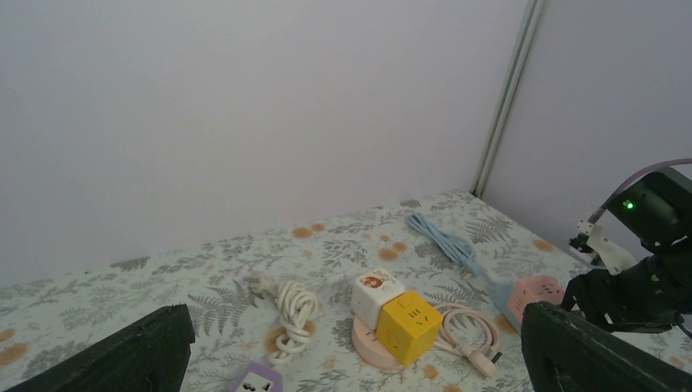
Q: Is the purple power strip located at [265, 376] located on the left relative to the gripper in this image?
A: yes
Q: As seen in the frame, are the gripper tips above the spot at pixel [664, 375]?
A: Yes.
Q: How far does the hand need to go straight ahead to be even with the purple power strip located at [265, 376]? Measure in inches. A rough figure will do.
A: The along-axis distance from the fingertips to the purple power strip located at [265, 376] works out to 8 inches.
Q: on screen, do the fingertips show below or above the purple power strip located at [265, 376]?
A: The fingertips appear above the purple power strip located at [265, 376] in the shot.
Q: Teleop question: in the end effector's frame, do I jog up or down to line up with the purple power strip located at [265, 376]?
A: To aim directly at the purple power strip located at [265, 376], the end effector must shift, in its own frame, down.
